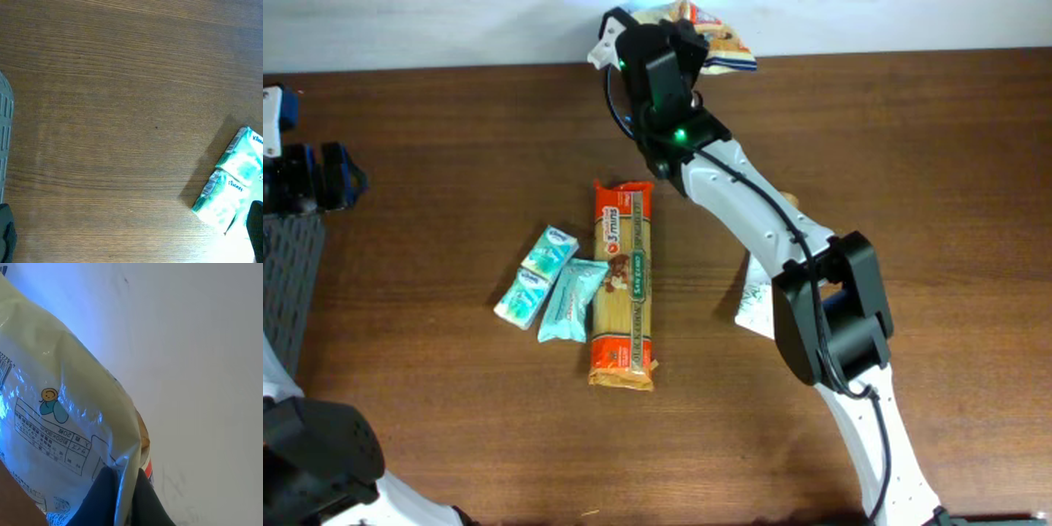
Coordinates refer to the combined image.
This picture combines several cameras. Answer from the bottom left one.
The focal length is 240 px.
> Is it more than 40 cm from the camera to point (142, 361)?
No
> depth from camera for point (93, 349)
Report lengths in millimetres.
200 mm
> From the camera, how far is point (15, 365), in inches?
4.4 in
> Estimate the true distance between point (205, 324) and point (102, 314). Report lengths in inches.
3.0 in
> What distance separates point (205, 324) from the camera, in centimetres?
17.3 cm
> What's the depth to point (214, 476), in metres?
0.296 m
